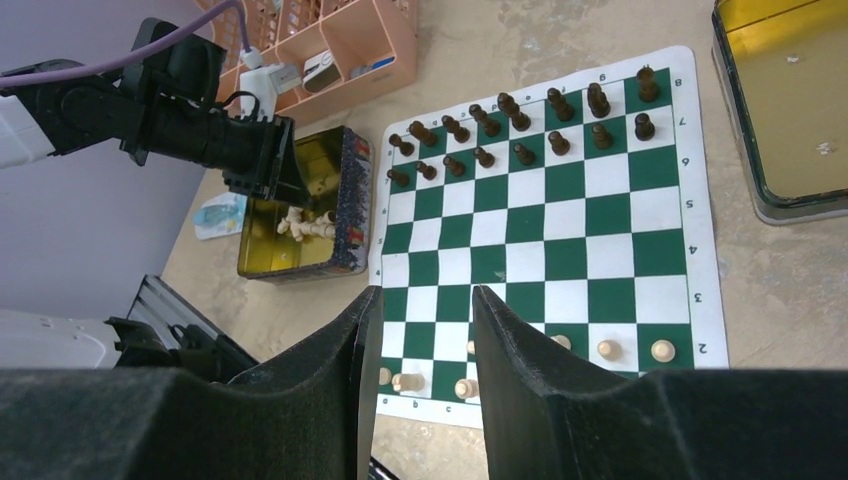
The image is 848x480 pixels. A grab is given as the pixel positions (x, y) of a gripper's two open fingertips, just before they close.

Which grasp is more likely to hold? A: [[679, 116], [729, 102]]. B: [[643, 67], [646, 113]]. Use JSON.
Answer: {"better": "B", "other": "misses"}

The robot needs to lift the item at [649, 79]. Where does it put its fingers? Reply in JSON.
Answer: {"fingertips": [[627, 97], [671, 83]]}

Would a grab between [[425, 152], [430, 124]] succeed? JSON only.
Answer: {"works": true}

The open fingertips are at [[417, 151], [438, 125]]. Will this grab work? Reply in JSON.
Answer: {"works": true}

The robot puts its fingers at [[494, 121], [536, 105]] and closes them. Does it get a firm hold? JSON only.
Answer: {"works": true}

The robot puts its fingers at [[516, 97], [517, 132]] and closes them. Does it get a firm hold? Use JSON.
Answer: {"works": true}

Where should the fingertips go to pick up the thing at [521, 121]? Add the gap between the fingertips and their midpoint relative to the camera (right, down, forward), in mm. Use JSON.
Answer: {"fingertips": [[502, 116], [530, 112]], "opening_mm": 29, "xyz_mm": [81, -128, 420]}

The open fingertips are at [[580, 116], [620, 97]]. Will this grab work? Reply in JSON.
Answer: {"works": true}

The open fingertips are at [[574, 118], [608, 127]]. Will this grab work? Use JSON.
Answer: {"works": false, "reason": "slips"}

